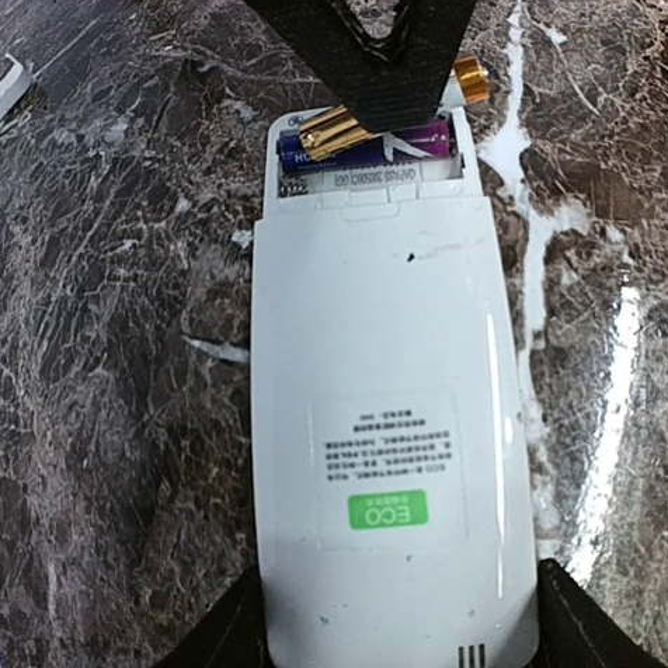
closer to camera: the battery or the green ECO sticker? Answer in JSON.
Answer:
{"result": "green ECO sticker"}
